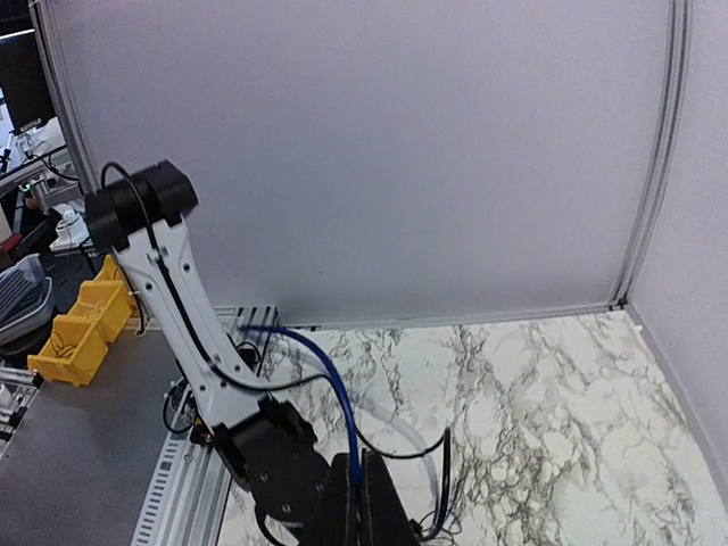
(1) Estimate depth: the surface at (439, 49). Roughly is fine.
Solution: approx. 48 cm
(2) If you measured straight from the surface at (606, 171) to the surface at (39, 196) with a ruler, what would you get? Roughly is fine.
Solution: approx. 116 cm
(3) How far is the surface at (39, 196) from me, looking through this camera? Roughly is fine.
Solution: approx. 68 cm
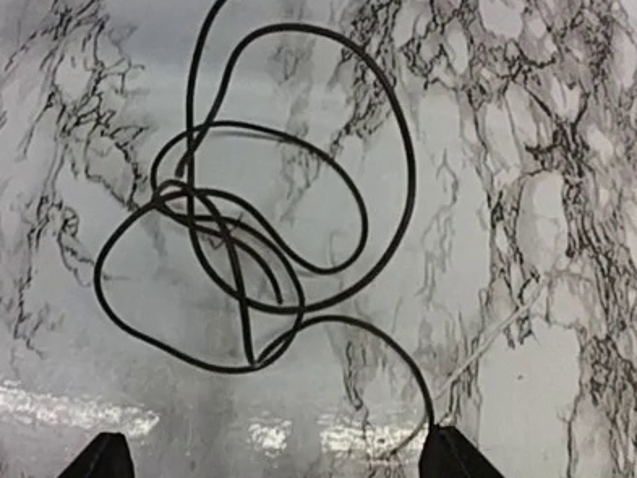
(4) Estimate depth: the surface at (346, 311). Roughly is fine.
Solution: approx. 17 cm
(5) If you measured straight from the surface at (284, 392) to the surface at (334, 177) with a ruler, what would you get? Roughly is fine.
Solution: approx. 7 cm
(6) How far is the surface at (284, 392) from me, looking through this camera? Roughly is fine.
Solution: approx. 16 cm
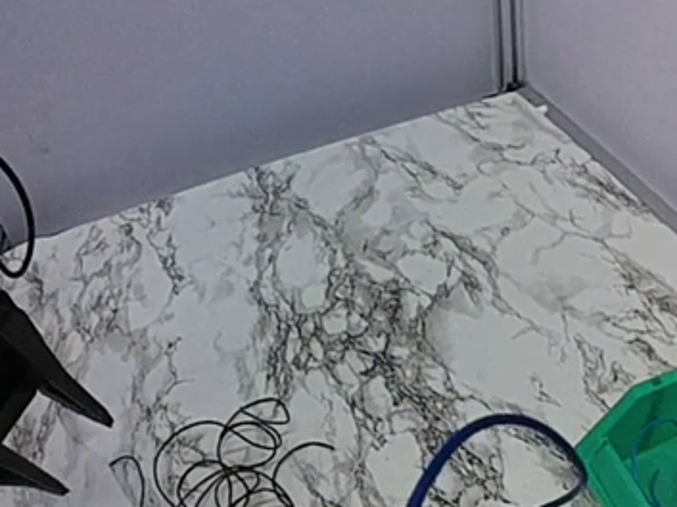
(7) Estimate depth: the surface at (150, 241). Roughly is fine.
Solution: approx. 72 cm
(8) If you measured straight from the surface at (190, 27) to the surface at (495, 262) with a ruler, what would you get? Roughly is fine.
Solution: approx. 44 cm
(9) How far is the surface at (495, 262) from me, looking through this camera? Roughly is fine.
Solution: approx. 60 cm
